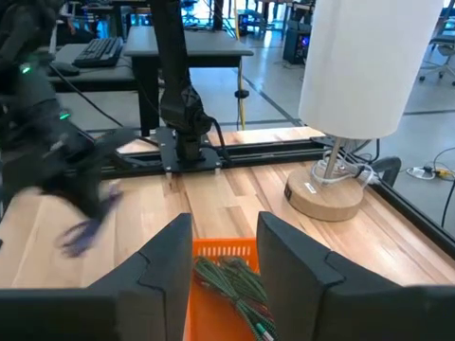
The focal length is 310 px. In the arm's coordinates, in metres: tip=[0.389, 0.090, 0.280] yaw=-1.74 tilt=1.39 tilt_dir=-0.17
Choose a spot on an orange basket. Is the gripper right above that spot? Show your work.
Orange basket: at (215, 323)
Where the gripper would land: below the picture
Gap right in the picture ≈ 0.015 m
Gap up in the picture ≈ 0.146 m
Picture right, in the arm's axes = (cos(yaw), sin(yaw)) = (cos(-1.74), sin(-1.74)) = (-0.168, -0.986)
Picture up, in the arm's axes = (-sin(yaw), cos(yaw)) = (0.986, -0.168)
Move = gap right × picture right + gap up × picture up = 0.015 × (-0.168, -0.986) + 0.146 × (0.986, -0.168) = (0.141, -0.039) m
New position = tip + move = (0.389, 0.090) + (0.141, -0.039) = (0.530, 0.051) m
Length of the move = √(0.141² + (-0.039)²) = 0.146 m
Lined up (within 0.02 m)? 0.146 ≥ 0.02, so no
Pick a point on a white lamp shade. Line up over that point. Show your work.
White lamp shade: at (372, 33)
Where the gripper would land: below the picture
Gap right in the picture ≈ 0.212 m
Gap up in the picture ≈ 0.344 m
Picture right, in the arm's axes = (cos(yaw), sin(yaw)) = (cos(-1.74), sin(-1.74)) = (-0.168, -0.986)
Picture up, in the arm's axes = (-sin(yaw), cos(yaw)) = (0.986, -0.168)
Move = gap right × picture right + gap up × picture up = 0.212 × (-0.168, -0.986) + 0.344 × (0.986, -0.168) = (0.304, -0.267) m
New position = tip + move = (0.389, 0.090) + (0.304, -0.267) = (0.693, -0.177) m
Length of the move = √(0.304² + (-0.267)²) = 0.405 m
Lined up before the move (within 0.02 m)? 0.405 ≥ 0.02, so no
